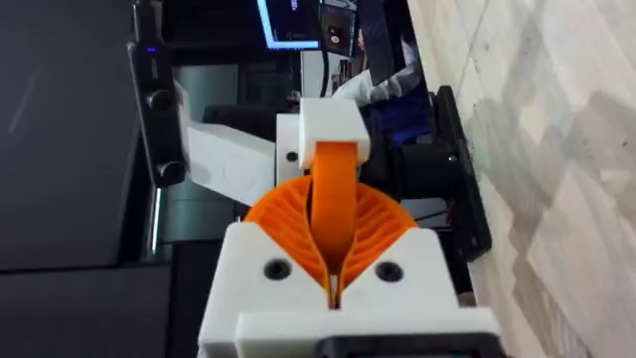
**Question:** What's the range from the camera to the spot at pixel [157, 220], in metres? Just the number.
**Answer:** 3.58

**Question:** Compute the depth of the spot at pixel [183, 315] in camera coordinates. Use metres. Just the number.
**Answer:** 2.07

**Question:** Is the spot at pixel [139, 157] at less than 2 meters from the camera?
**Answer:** No

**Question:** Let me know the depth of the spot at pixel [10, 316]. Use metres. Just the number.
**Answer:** 2.29

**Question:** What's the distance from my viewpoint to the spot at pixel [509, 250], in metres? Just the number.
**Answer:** 0.32

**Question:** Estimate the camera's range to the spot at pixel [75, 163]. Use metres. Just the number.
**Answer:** 2.69

